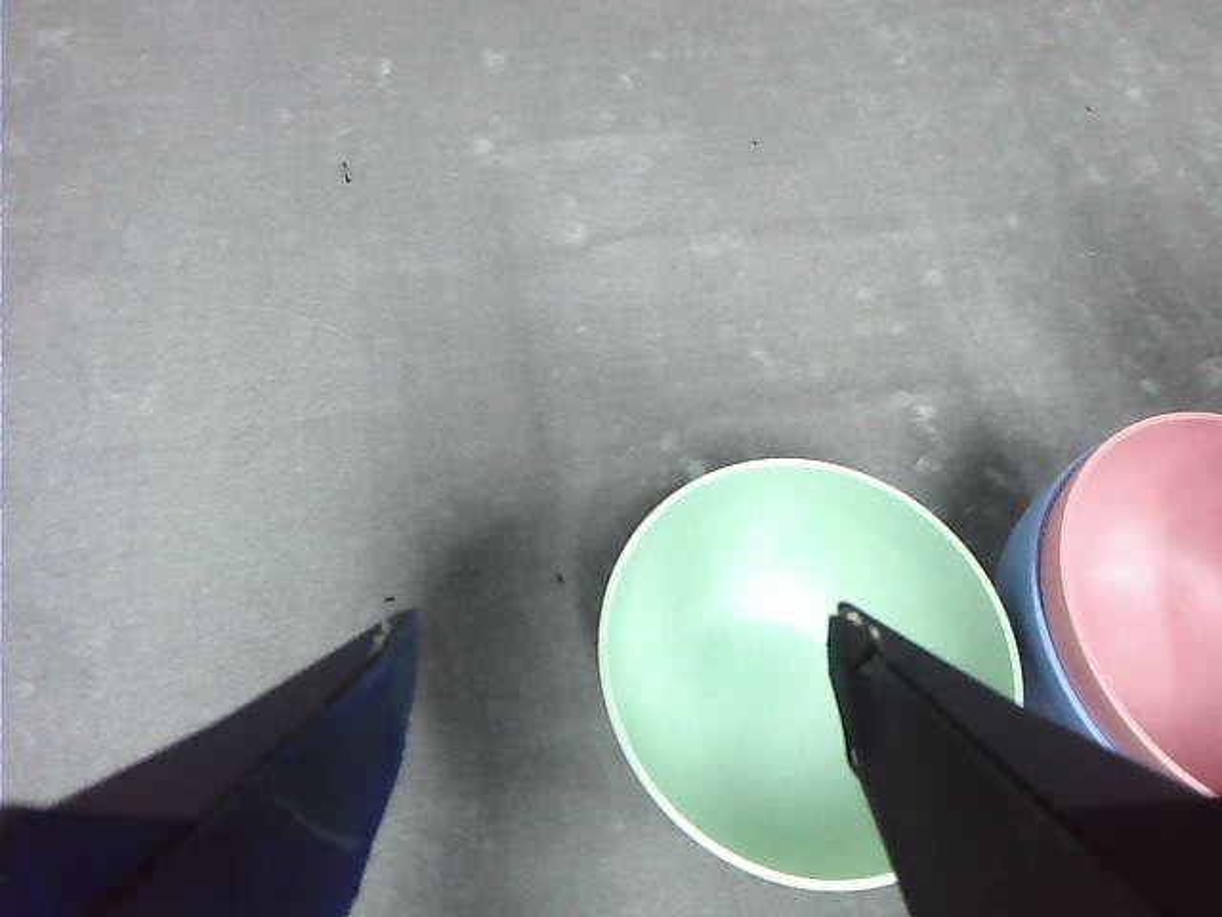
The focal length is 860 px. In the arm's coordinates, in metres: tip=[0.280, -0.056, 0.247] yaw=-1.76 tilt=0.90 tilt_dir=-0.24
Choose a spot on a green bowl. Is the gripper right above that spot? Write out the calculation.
Green bowl: at (728, 583)
Where the gripper would land: (583, 848)
Error right in the picture ≈ 0.060 m
Error up in the picture ≈ 0.102 m
Picture right, in the arm's axes = (cos(yaw), sin(yaw)) = (cos(-1.76), sin(-1.76)) = (-0.188, -0.982)
Picture up, in the arm's axes = (-sin(yaw), cos(yaw)) = (0.982, -0.188)
Move = error right * picture right + error up * picture up = 0.060 * (-0.188, -0.982) + 0.102 * (0.982, -0.188) = (0.089, -0.078) m
Target = tip + move = (0.280, -0.056) + (0.089, -0.078) = (0.369, -0.134) m
Distance to move = sqrt(0.089^2 + (-0.078)^2) = 0.118 m
Lined up (within 0.02 m)? 0.118 >= 0.02, so no
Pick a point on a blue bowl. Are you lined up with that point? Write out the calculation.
Blue bowl: at (1051, 696)
Where the gripper would land: (583, 848)
Error right in the picture ≈ 0.165 m
Error up in the picture ≈ 0.043 m
Picture right, in the arm's axes = (cos(yaw), sin(yaw)) = (cos(-1.76), sin(-1.76)) = (-0.188, -0.982)
Picture up, in the arm's axes = (-sin(yaw), cos(yaw)) = (0.982, -0.188)
Move = error right * picture right + error up * picture up = 0.165 * (-0.188, -0.982) + 0.043 * (0.982, -0.188) = (0.011, -0.170) m
Target = tip + move = (0.280, -0.056) + (0.011, -0.170) = (0.291, -0.226) m
Distance to move = sqrt(0.011^2 + (-0.170)^2) = 0.170 m
Lined up (within 0.02 m)? 0.170 >= 0.02, so no
